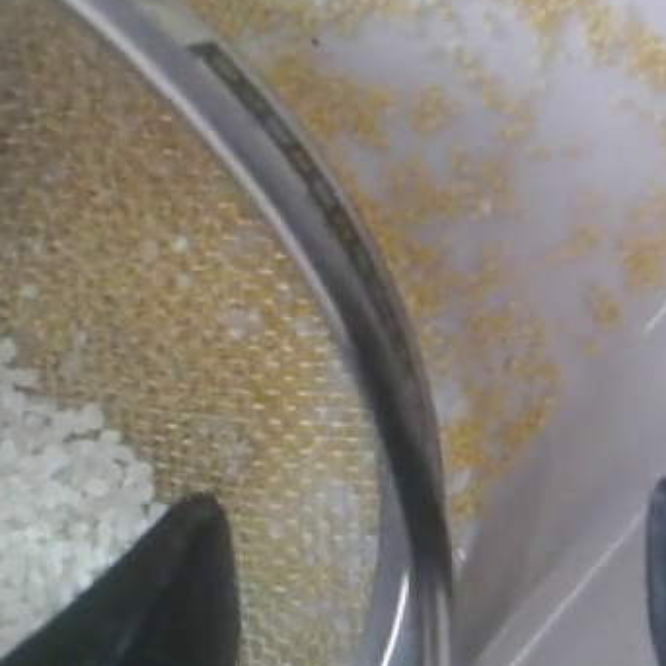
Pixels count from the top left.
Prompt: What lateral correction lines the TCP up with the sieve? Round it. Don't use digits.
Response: left: five centimetres

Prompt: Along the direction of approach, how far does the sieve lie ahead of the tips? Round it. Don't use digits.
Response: five centimetres

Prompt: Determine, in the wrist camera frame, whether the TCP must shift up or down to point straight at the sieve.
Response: up

